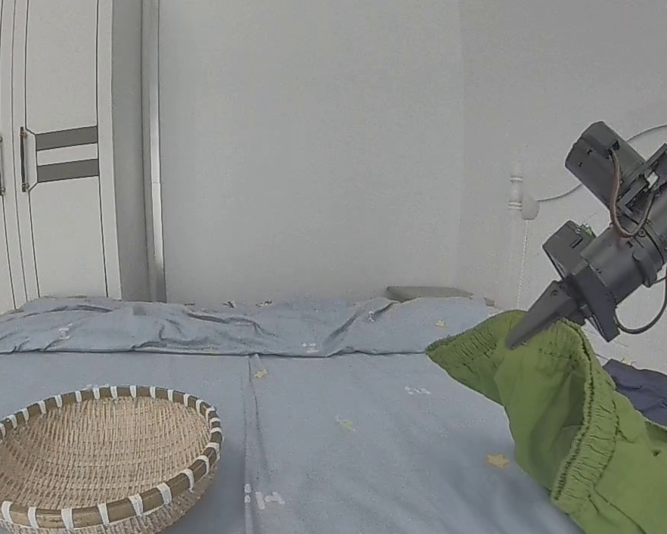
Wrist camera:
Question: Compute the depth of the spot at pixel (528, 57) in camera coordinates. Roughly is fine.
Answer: Approximately 154 cm

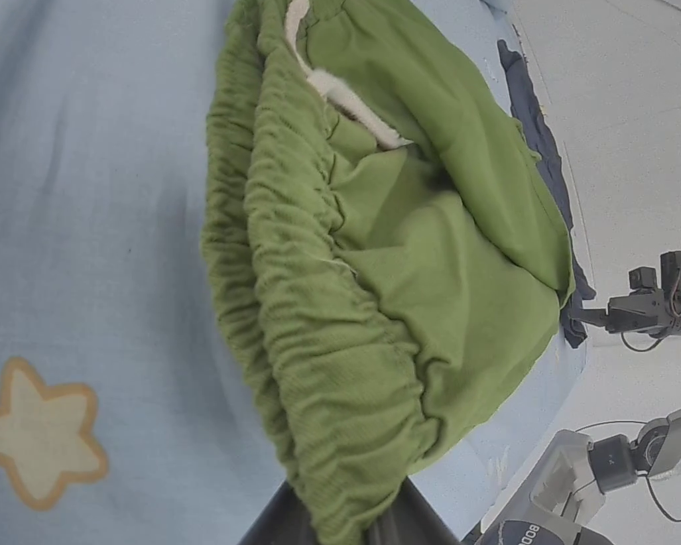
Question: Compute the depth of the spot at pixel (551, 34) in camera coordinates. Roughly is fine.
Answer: Approximately 90 cm

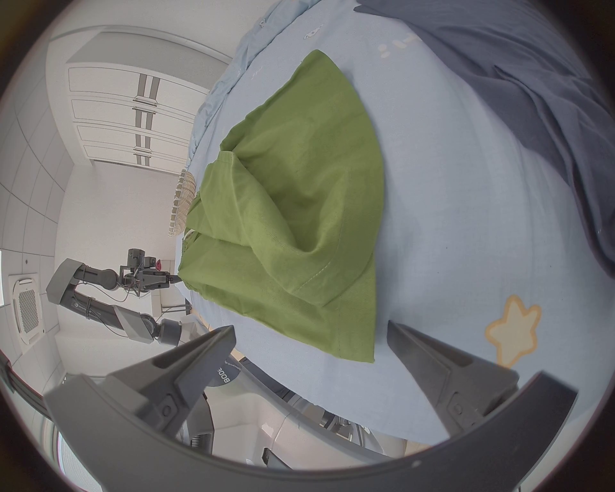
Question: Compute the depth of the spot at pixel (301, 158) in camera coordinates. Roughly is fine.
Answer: Approximately 14 cm

